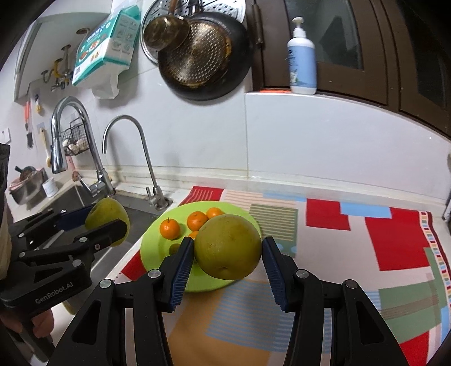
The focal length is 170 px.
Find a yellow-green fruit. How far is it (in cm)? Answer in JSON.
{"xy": [227, 243], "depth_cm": 10.2}
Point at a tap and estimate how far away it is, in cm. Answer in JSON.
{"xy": [107, 186], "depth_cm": 51.5}
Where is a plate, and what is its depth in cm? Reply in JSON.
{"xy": [154, 245], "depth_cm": 29.1}
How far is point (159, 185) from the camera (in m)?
0.52
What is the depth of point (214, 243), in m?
0.10
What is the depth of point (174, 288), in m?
0.07
